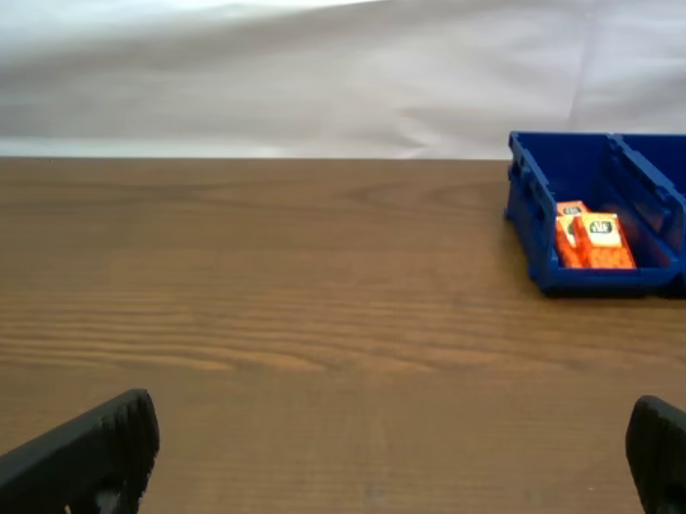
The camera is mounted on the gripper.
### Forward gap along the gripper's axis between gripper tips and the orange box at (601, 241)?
It's 0.284 m.

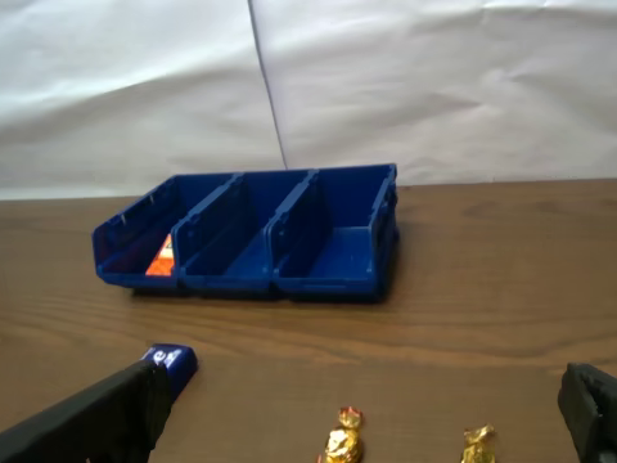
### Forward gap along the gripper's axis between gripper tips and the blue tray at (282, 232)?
It's 0.275 m.

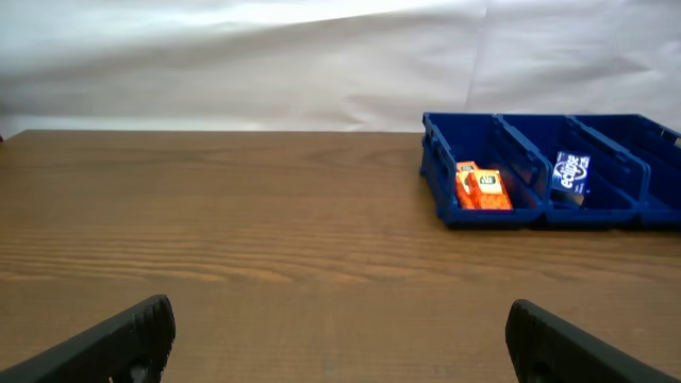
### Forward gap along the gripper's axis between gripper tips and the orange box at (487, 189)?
It's 0.284 m.

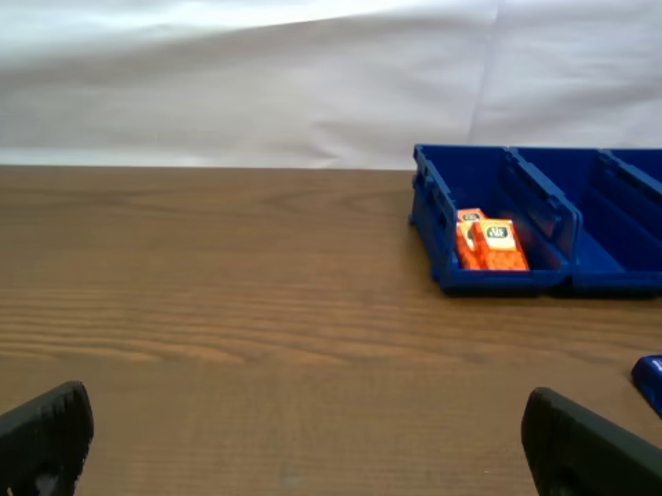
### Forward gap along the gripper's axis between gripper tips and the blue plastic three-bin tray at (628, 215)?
It's 0.334 m.

